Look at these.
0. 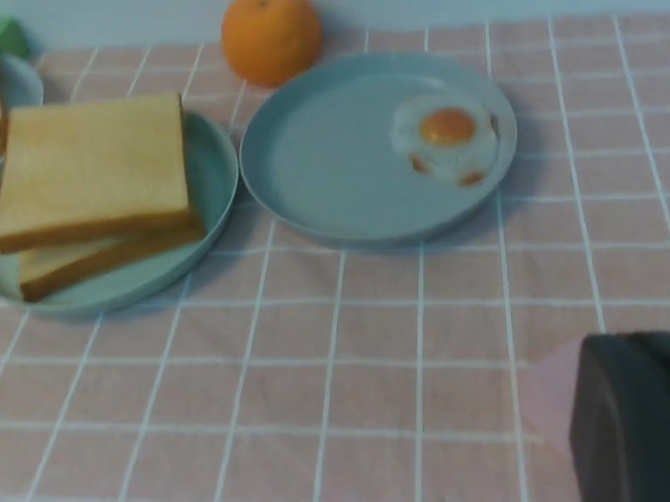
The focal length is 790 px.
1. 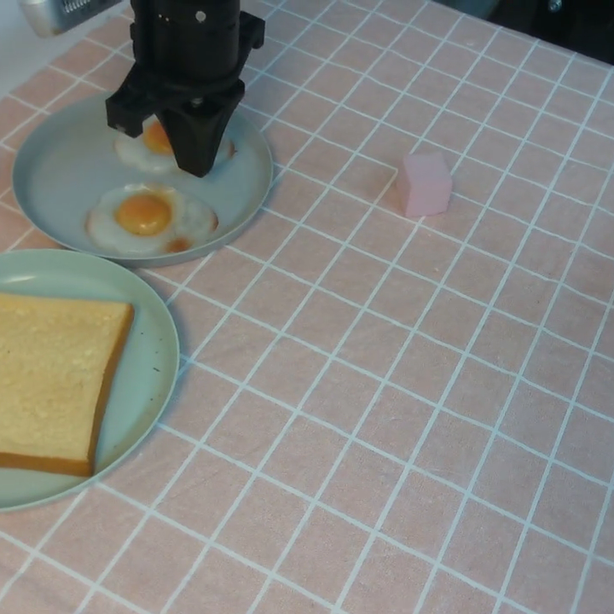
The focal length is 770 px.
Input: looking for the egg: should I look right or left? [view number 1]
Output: left
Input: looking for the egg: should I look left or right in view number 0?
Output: right
